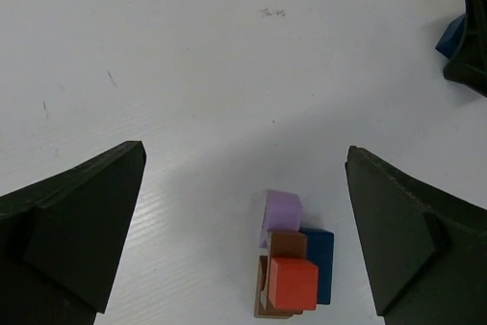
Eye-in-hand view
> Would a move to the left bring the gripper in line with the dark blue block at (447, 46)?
No
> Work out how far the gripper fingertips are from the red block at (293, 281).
15.8 cm
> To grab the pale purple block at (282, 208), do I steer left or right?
Right
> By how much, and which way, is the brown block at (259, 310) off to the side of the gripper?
Right: 0.7 cm
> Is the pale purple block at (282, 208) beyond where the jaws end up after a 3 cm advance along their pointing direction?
Yes
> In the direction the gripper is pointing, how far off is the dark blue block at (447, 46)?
22.7 cm
